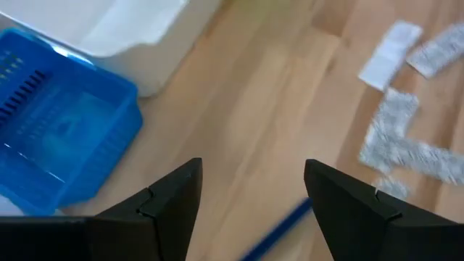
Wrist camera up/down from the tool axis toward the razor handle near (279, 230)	down
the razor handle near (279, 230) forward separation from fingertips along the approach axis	58 millimeters
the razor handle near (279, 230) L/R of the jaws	right
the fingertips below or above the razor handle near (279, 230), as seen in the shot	above
